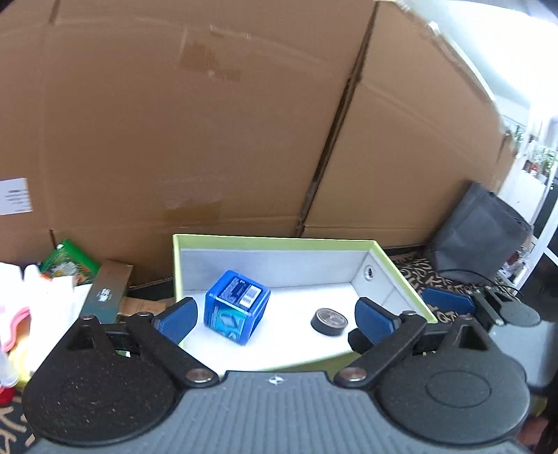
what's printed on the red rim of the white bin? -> the white bin's rim is light green, not red, and no printing can be seen on it.
what depth is pixel 216,159 at -> 26.3 centimeters
how far pixel 280,140 from the box seen at 279,242 -> 11.9 centimeters
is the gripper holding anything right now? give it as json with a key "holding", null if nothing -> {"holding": null}
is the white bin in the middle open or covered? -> it's open at the top, with no lid on it.
Is the box seen at 279,242 less than 20 centimeters out from the lens? Yes or no? -> No
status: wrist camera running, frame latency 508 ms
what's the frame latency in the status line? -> the frame latency is 508 ms.
